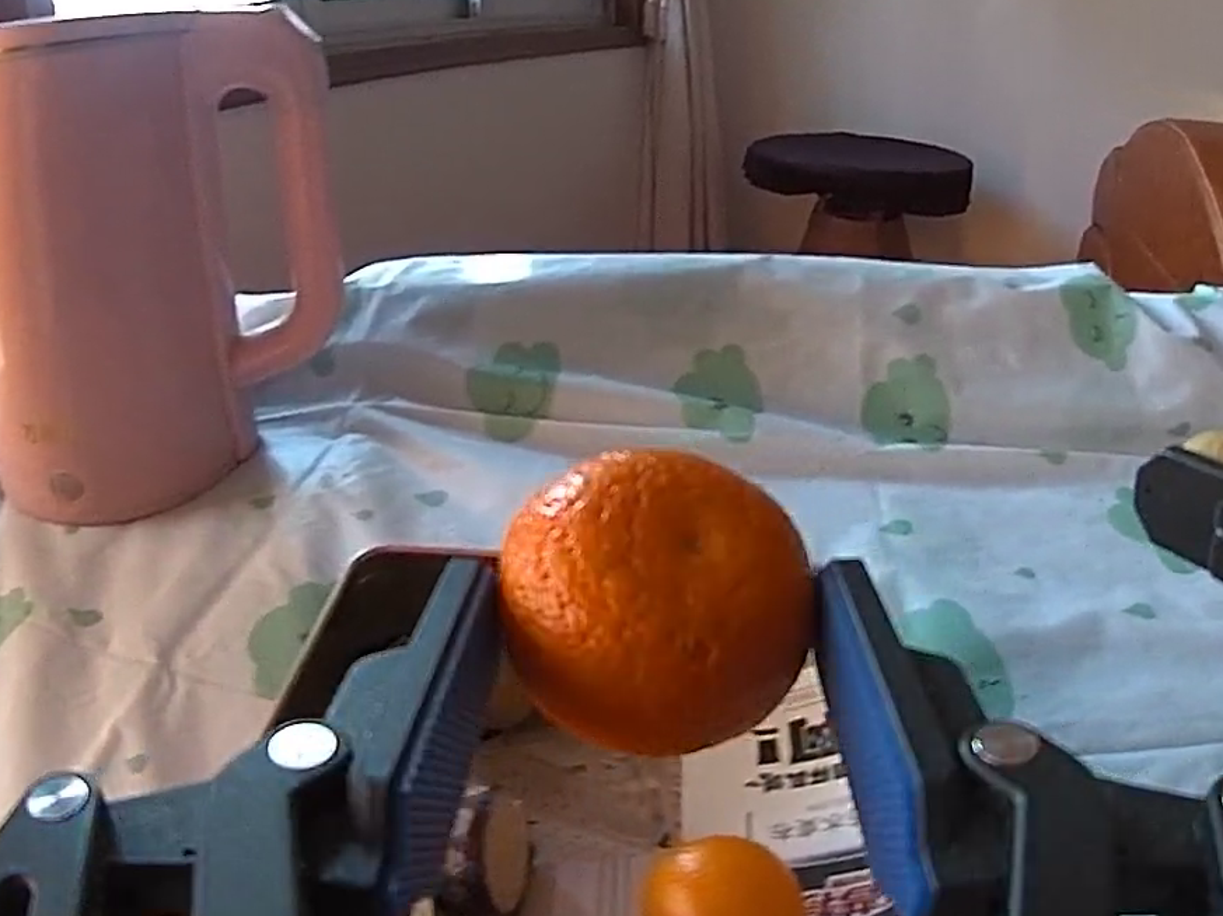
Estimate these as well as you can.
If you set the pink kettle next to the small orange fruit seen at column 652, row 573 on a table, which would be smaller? the small orange fruit
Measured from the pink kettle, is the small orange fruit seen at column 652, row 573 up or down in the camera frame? down
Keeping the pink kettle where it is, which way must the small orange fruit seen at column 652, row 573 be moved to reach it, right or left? left
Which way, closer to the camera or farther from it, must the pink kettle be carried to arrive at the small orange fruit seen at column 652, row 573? closer
